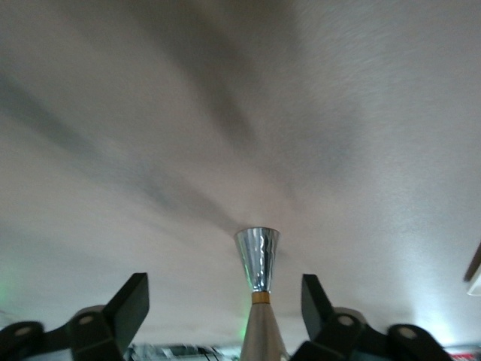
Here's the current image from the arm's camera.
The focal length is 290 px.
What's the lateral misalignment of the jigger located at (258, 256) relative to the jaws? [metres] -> 0.023 m to the right
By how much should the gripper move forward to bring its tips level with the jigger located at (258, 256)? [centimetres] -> 7.3 cm
